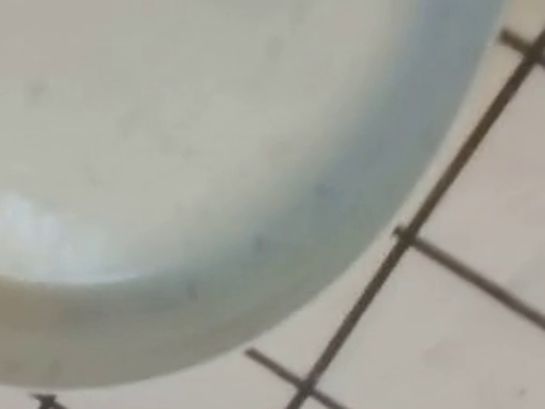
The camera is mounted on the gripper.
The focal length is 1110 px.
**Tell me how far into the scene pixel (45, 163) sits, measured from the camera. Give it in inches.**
roughly 10.4 inches

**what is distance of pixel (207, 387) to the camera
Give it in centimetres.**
roughly 28.3 centimetres

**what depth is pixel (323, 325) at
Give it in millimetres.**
roughly 266 millimetres

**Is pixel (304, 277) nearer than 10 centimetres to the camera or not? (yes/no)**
no

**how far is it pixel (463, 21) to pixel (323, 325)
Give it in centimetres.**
roughly 8.1 centimetres

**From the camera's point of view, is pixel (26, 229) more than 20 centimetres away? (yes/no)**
yes

